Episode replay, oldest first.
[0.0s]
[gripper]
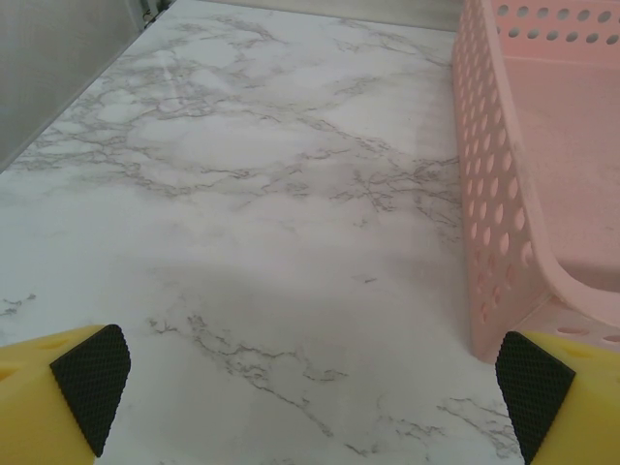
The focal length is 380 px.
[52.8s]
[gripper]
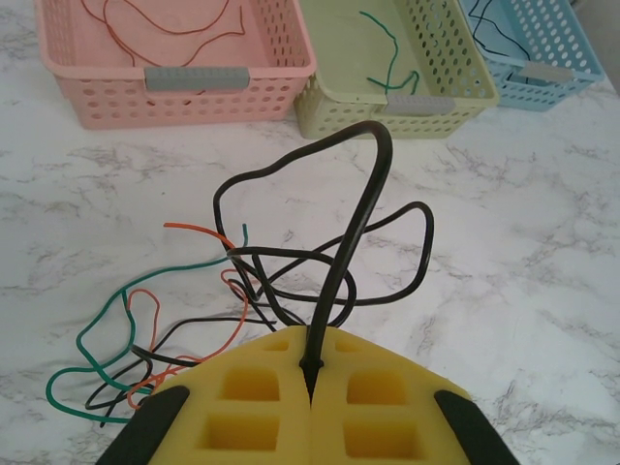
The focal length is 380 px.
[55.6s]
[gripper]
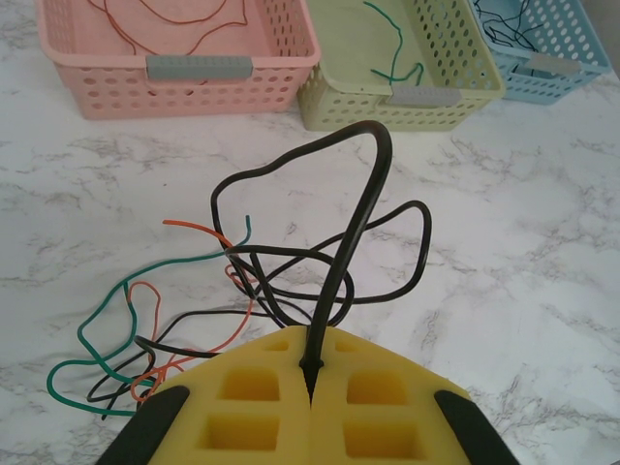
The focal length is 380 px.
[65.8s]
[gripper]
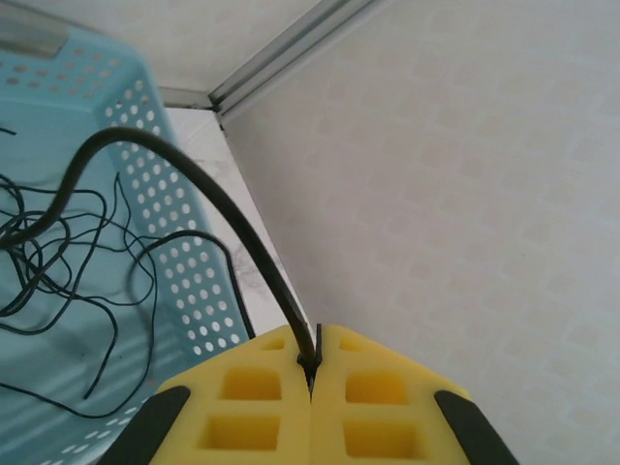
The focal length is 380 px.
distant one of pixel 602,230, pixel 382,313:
pixel 382,313
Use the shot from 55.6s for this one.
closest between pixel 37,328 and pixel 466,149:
pixel 37,328
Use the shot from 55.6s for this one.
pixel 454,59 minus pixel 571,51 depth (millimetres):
-75
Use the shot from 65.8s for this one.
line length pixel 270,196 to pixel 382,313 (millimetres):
245
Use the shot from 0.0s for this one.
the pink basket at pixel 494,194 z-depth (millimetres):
156
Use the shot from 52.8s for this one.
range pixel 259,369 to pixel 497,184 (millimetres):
475
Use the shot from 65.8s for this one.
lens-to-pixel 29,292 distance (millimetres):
265
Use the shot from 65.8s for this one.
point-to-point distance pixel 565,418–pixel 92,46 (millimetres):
646
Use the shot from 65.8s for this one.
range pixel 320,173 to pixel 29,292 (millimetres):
376
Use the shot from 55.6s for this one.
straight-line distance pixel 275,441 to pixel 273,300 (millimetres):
262
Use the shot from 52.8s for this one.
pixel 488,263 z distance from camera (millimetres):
417
